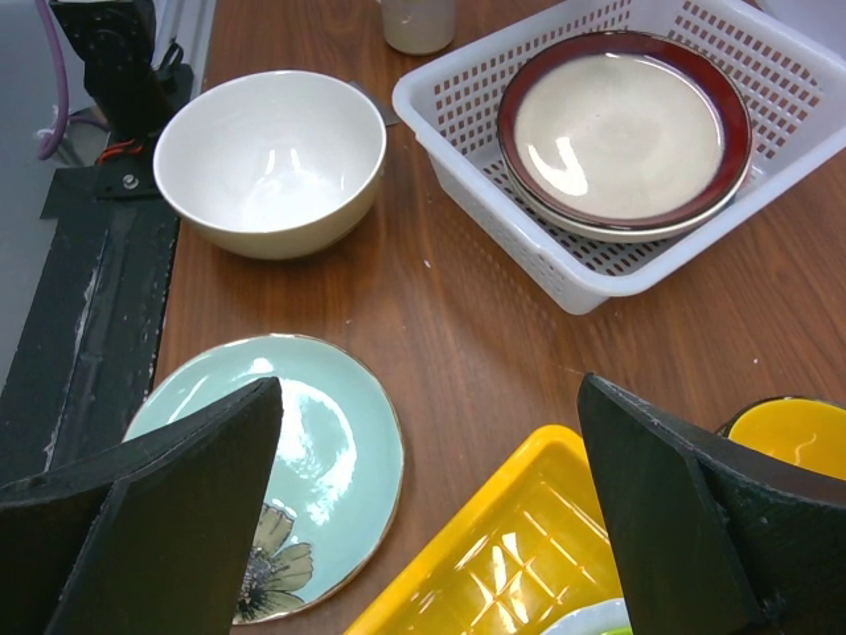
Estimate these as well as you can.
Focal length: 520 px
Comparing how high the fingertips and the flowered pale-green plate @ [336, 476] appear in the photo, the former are higher.
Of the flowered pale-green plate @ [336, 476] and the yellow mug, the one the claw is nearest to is the flowered pale-green plate.
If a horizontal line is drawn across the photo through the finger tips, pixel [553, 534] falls below it.
